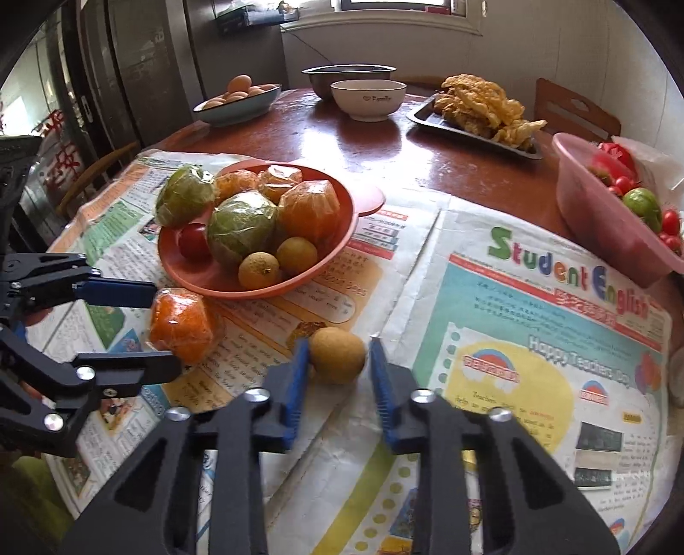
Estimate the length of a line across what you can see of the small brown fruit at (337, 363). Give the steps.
Physical span ≈ 2.5 cm
Edges: (337, 328), (337, 383)
Span in pixels = 383 - 328 = 55 px
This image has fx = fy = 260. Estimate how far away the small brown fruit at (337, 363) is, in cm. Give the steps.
Depth = focal length · physical span / span in pixels = 260 · 2.5 / 55 = 11.8 cm
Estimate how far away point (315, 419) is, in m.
0.111
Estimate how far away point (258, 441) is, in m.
0.065
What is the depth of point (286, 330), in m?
0.142
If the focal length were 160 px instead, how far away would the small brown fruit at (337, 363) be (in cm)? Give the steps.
Depth = focal length · physical span / span in pixels = 160 · 2.5 / 55 = 7.3 cm
